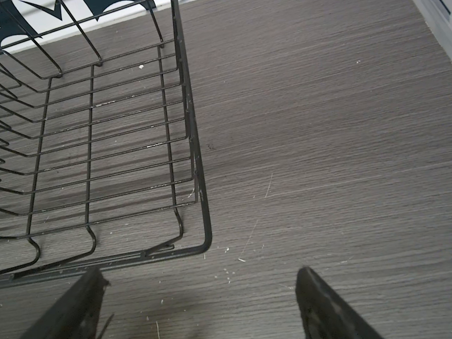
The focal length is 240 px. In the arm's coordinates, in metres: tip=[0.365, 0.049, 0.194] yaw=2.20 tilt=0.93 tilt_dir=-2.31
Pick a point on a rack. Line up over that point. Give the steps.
Rack: pixel (35, 153)
Going straight down, the gripper lands at: (242, 266)
Error right in the picture ≈ -0.299 m
Error up in the picture ≈ 0.146 m
Picture right, in the arm's axes = (cos(yaw), sin(yaw)) = (cos(2.20), sin(2.20)) = (-0.589, 0.808)
Picture up, in the arm's axes = (-sin(yaw), cos(yaw)) = (-0.808, -0.589)
Move = error right · picture right + error up · picture up = -0.299 · (-0.589, 0.808) + 0.146 · (-0.808, -0.589) = (0.058, -0.328) m
New position = tip + move = (0.365, 0.049) + (0.058, -0.328) = (0.423, -0.279) m
Distance to move = √(0.058² + (-0.328)²) = 0.333 m
Lined up before moving (within 0.02 m)? 0.333 ≥ 0.02, so no
